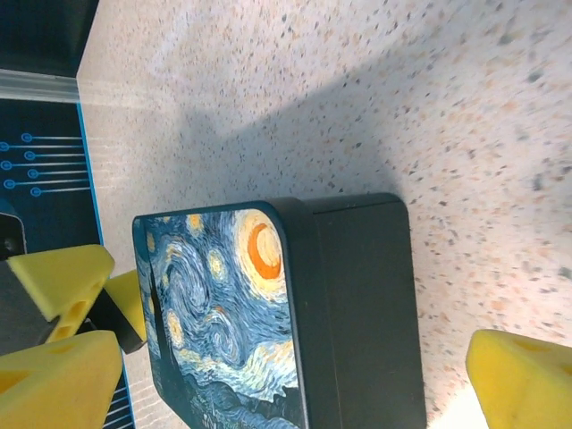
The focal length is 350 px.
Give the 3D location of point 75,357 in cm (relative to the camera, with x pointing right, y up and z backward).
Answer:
(-4.7, -3.1, -7.7)

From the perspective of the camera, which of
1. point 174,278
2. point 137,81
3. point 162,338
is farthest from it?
point 137,81

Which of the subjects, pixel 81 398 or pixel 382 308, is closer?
pixel 81 398

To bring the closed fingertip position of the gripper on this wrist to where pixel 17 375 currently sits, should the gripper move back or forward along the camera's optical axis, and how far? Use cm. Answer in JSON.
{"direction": "back", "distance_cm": 2.2}

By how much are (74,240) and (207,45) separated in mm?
603

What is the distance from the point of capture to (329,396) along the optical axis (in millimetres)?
119

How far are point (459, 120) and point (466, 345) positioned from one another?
94 millimetres

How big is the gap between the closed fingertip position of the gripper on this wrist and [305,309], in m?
0.02

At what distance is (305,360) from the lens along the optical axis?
11.3cm

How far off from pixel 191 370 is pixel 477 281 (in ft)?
0.49

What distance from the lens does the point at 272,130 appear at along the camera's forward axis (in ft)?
0.76

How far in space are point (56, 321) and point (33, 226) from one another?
0.66m

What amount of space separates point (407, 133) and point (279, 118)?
93 mm

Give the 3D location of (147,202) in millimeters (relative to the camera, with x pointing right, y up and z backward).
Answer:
(-178, 20, -444)

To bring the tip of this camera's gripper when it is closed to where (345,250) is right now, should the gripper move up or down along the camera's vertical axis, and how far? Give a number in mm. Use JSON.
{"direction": "up", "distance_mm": 23}

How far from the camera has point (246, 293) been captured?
5.27 inches

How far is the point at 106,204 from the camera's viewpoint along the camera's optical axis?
616mm

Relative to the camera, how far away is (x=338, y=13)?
179mm

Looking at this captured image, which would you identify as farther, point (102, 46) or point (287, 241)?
point (102, 46)

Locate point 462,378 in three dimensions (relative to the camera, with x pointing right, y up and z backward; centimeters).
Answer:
(7.6, -7.0, -15.1)

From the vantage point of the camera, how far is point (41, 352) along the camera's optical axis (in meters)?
0.08

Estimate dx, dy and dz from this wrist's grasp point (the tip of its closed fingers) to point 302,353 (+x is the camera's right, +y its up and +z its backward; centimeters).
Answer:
(0.4, -0.9, -2.0)

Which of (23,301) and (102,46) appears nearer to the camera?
(23,301)

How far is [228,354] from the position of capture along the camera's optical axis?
6.05 inches

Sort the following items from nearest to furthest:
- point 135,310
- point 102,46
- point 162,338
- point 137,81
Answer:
1. point 162,338
2. point 135,310
3. point 137,81
4. point 102,46

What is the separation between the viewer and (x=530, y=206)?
12.4 centimetres

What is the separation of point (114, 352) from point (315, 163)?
14.5 centimetres
